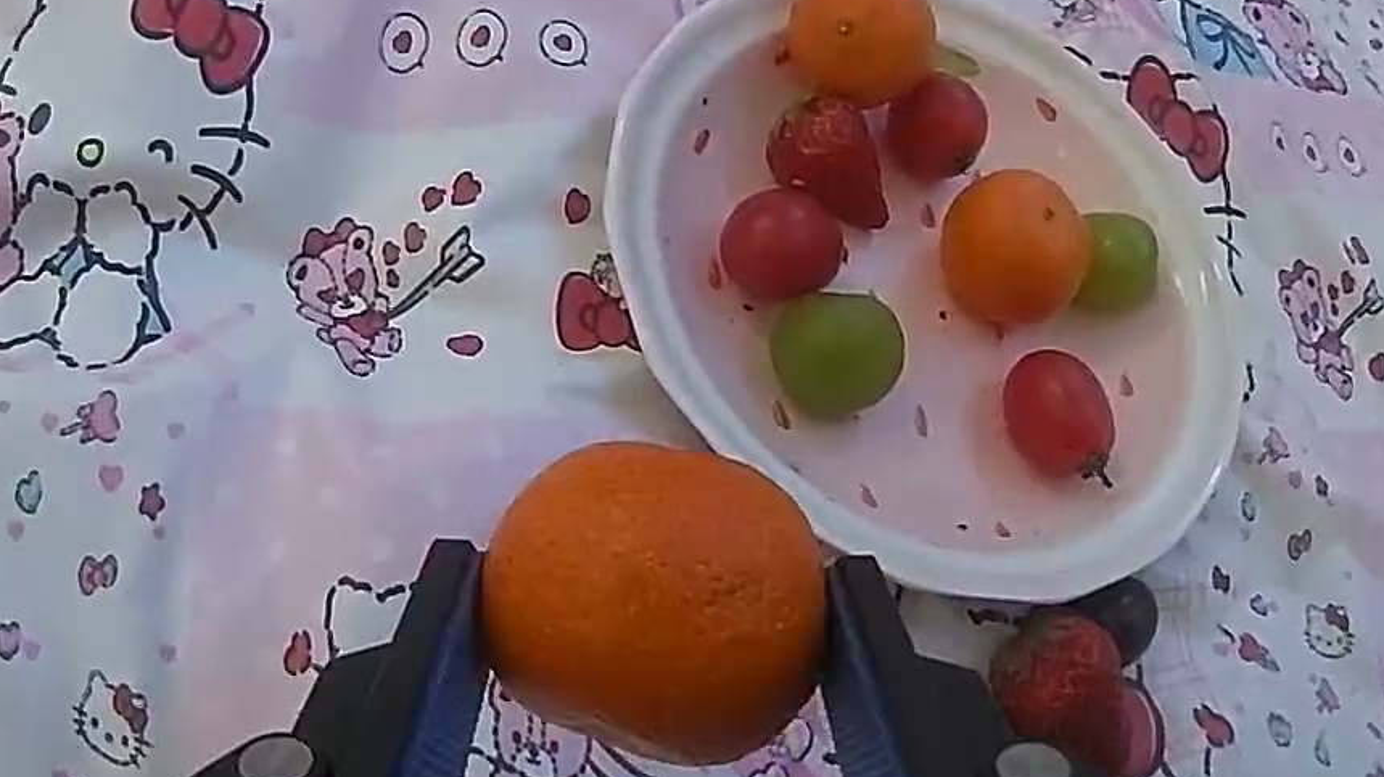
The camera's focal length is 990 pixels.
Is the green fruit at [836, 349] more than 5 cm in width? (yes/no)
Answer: No
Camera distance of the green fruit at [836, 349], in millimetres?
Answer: 239 mm
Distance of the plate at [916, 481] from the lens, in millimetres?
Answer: 249 mm
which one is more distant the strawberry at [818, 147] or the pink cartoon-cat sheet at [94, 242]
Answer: The strawberry
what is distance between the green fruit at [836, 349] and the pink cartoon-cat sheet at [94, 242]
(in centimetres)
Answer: 18.8 cm
